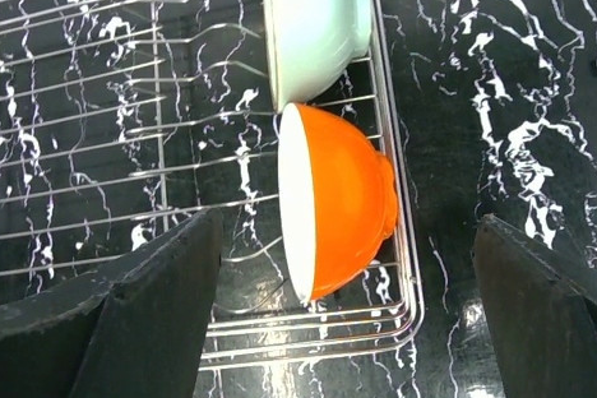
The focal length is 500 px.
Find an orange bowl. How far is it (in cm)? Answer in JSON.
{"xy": [337, 181], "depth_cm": 25.7}
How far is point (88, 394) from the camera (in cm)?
7.5
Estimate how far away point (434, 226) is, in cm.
36.4
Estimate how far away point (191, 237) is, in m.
0.12
